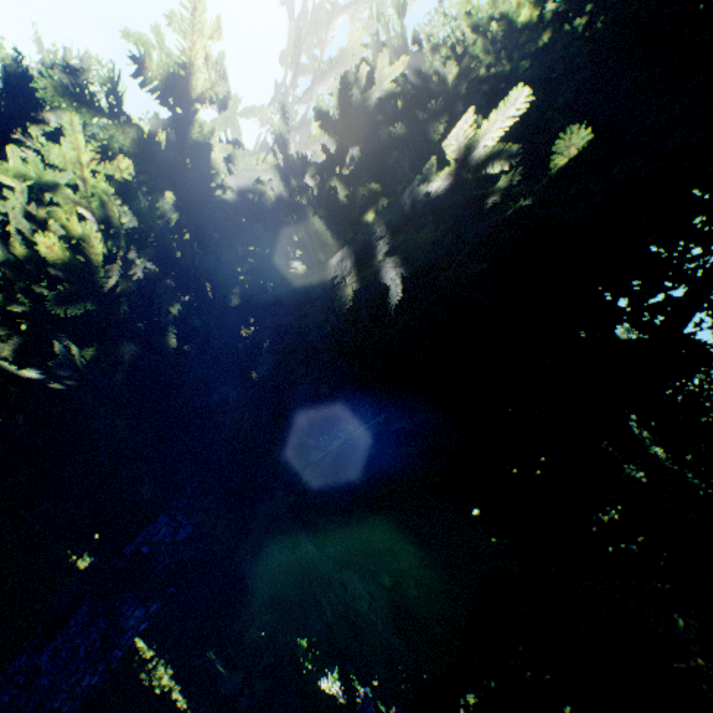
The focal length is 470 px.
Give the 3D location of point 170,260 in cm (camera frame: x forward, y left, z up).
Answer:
(412, 170, 88)

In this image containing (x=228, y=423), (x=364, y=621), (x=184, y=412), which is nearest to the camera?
(x=364, y=621)

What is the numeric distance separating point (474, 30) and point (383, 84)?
8.91 feet

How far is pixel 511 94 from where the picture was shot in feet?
9.79

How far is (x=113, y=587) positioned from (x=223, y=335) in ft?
11.3

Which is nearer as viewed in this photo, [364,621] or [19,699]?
[364,621]

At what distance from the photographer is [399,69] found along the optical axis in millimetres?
5761

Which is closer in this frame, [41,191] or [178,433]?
[178,433]

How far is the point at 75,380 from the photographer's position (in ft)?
12.1

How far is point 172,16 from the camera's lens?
5.76m

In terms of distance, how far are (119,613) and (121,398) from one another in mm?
3662

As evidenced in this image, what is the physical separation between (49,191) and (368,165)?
375 cm

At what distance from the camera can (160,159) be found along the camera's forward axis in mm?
3644

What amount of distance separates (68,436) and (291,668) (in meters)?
4.55

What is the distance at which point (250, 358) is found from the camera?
3490mm

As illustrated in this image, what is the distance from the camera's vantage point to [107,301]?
12.5 ft

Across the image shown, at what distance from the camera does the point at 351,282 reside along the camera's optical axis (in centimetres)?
332

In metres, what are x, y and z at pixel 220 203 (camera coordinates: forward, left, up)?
(4.49, 1.35, 1.52)

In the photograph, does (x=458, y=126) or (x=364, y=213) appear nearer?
(x=458, y=126)

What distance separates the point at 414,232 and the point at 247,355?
7.42ft

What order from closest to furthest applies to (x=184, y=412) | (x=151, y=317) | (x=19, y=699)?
(x=151, y=317), (x=184, y=412), (x=19, y=699)

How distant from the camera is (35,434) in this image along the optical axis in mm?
4973

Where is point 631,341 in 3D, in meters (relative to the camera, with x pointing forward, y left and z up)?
(4.50, -2.47, 0.15)
